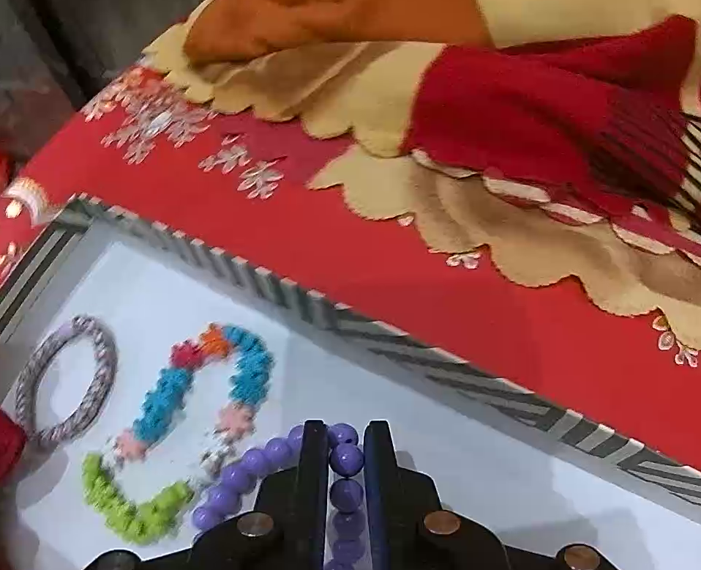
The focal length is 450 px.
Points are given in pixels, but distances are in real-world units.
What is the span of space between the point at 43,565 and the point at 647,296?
0.28 metres

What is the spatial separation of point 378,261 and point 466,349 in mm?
52

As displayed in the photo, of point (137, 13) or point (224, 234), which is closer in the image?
point (224, 234)

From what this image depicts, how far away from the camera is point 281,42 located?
261mm

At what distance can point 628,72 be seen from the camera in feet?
0.62

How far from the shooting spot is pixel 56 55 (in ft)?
2.64

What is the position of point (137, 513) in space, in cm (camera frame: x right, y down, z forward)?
(-7.8, 8.3, 13.7)

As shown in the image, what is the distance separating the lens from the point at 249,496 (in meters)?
0.14

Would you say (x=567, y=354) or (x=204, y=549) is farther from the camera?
(x=567, y=354)

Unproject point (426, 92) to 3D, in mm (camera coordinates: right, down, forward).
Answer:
(36, -92, 200)

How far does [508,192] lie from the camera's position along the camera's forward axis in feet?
0.62

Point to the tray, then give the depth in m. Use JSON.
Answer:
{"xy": [589, 520], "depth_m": 0.118}

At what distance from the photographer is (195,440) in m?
0.15

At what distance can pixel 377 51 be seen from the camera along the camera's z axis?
0.719ft

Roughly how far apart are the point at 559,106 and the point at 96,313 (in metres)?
0.23

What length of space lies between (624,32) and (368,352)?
8.61 inches

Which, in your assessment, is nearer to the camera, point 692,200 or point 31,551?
point 31,551

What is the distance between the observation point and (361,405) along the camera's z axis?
0.15 m

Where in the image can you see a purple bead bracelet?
(252,472)
